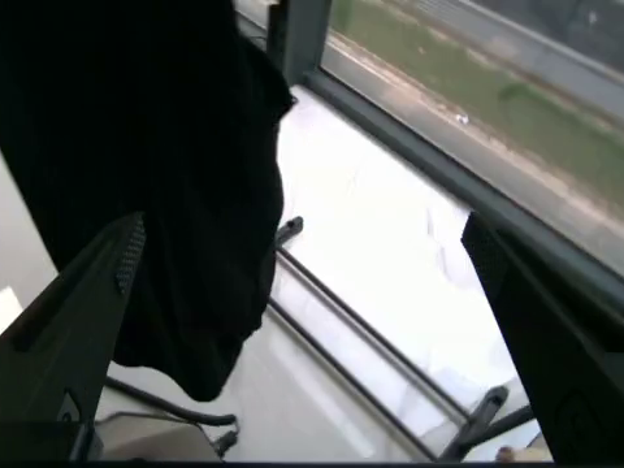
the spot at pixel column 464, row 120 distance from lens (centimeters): 147.9
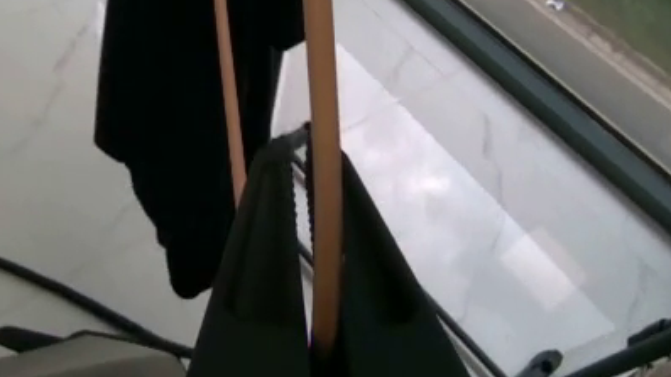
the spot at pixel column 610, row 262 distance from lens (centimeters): 140.6
